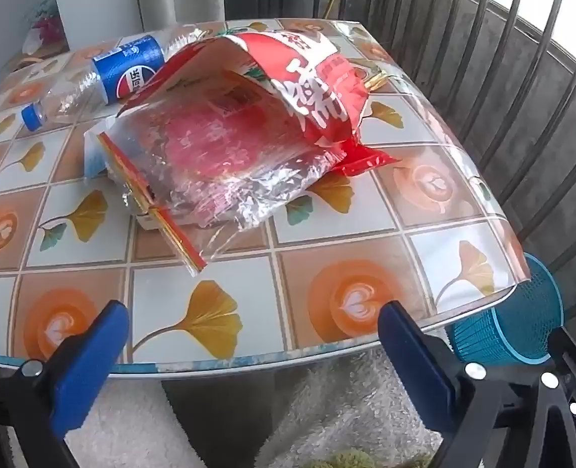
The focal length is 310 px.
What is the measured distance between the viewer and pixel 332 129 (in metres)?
0.195

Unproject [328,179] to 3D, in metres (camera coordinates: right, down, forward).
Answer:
(0.034, -0.046, 0.254)

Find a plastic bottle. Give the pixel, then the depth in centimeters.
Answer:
(110, 79), 25.9 centimeters

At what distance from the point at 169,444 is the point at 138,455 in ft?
0.106

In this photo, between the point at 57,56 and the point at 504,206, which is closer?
the point at 57,56

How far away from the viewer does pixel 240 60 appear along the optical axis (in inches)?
7.34

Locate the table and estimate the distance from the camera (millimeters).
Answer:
[300,285], 198 millimeters

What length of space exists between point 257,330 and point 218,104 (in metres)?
0.153

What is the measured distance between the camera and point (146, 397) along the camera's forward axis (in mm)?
207

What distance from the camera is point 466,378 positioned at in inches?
2.53

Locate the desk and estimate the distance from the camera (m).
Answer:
(170,335), 0.169 m

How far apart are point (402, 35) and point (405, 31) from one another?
0.029m

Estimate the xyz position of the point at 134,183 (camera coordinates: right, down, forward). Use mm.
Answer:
(-92, -30, 167)

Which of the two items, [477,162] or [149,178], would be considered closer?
[149,178]

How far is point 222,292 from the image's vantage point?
0.189 meters

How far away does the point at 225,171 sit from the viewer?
0.605ft

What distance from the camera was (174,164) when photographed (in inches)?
6.86

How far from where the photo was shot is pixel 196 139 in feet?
0.603

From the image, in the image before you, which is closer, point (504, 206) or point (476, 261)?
point (476, 261)

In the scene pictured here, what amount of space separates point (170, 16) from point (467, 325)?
1119 mm
